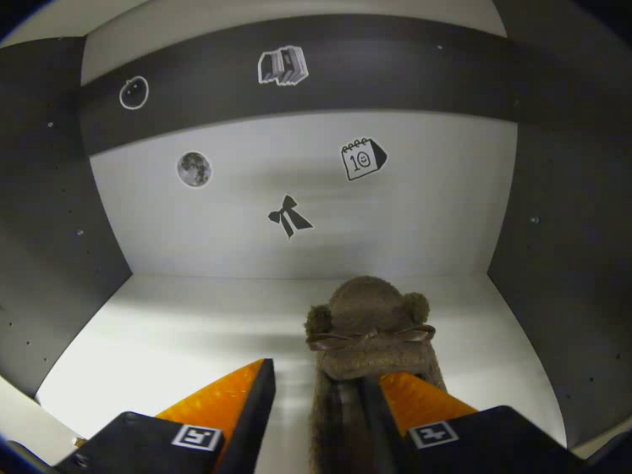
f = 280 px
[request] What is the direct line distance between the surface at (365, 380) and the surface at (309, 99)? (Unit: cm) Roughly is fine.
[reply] 25 cm
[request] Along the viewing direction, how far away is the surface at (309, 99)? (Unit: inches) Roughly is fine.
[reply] 9 in
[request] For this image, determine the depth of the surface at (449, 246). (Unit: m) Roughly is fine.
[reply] 0.29 m
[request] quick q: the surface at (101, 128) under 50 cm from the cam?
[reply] yes
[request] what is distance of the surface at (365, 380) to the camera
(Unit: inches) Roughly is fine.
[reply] 5 in
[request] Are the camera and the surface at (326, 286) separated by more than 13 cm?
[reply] yes
